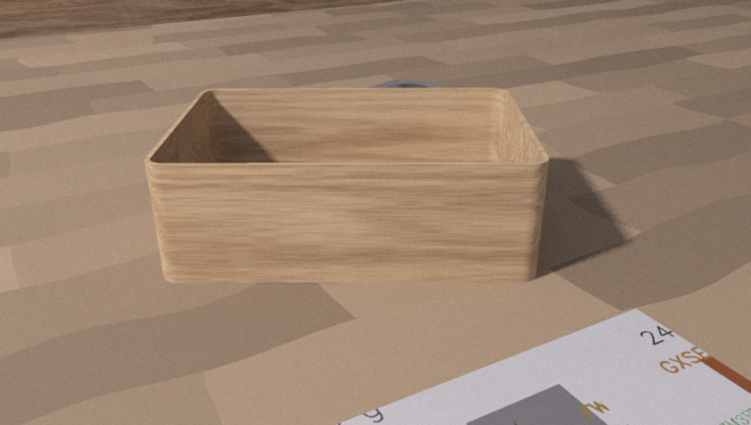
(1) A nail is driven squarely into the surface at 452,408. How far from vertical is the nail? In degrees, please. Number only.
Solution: 0
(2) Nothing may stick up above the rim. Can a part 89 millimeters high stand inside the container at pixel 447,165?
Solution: No.
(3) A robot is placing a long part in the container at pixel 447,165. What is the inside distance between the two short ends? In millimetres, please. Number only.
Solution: 123
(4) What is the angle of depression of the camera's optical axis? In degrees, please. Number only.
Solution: 26
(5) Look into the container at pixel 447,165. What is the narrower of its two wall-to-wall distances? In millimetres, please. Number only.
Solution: 82
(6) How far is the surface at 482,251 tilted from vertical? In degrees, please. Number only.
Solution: 0
